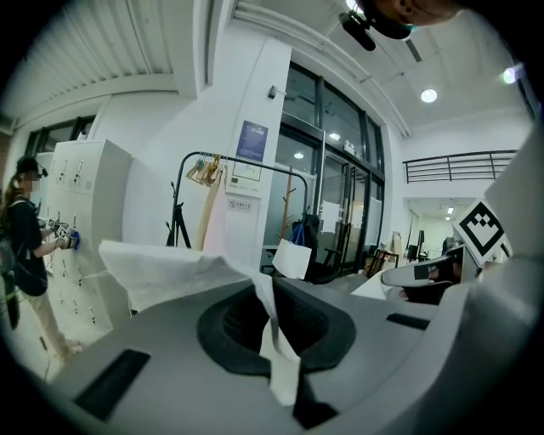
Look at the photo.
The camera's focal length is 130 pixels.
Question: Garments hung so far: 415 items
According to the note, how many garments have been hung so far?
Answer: 415 items

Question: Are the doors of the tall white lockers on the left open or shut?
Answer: The locker doors that can be seen look shut.

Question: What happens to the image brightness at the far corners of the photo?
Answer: They go dark, almost black.

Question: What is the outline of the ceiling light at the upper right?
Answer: Round

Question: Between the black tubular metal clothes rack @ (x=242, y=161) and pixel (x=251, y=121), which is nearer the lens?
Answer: The black tubular metal clothes rack @ (x=242, y=161).

